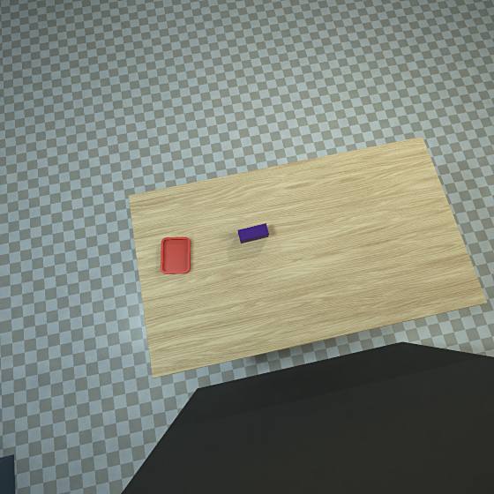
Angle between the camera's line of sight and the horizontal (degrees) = 77
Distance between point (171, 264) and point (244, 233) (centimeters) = 24.1
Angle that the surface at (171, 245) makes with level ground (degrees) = 0
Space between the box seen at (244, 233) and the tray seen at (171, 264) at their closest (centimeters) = 14.9
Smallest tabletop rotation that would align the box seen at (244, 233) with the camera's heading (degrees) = 78
